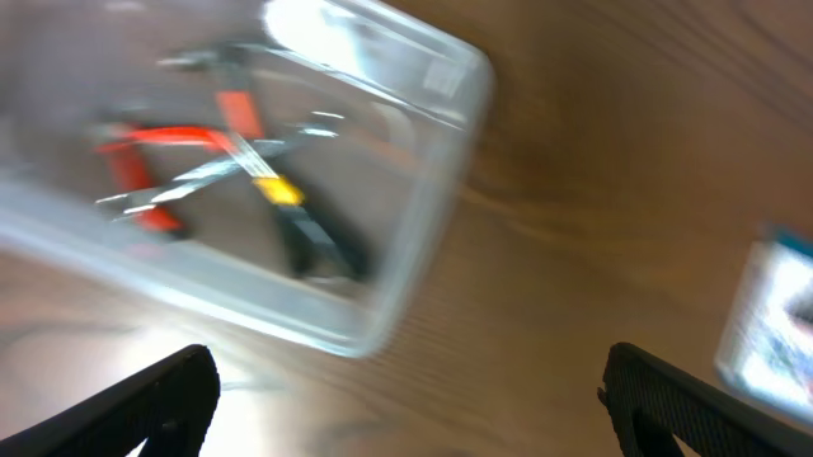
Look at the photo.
Wrist camera up/down from the gripper's centerline toward the container at pixel <357, 62>: up
lateral correction for the container at pixel <357, 62>: 0.037 meters to the left
forward gap from fingertips along the gripper's pointing direction to the container at pixel <357, 62>: 0.272 meters
